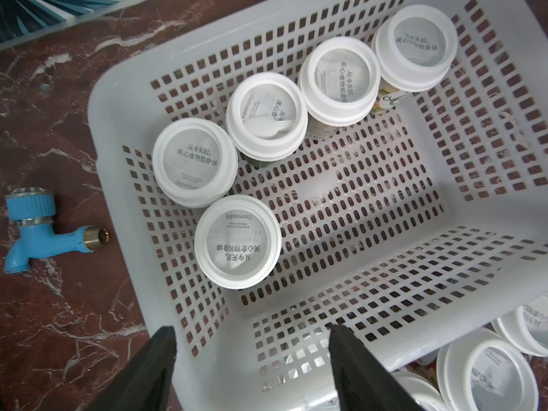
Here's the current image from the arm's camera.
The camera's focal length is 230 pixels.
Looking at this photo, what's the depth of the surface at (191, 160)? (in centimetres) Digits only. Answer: 19.1
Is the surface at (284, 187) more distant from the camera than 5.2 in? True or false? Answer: true
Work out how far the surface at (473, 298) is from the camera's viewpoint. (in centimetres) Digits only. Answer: 18.0
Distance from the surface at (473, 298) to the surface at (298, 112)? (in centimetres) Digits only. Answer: 18.4
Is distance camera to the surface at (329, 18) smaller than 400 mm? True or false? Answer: true
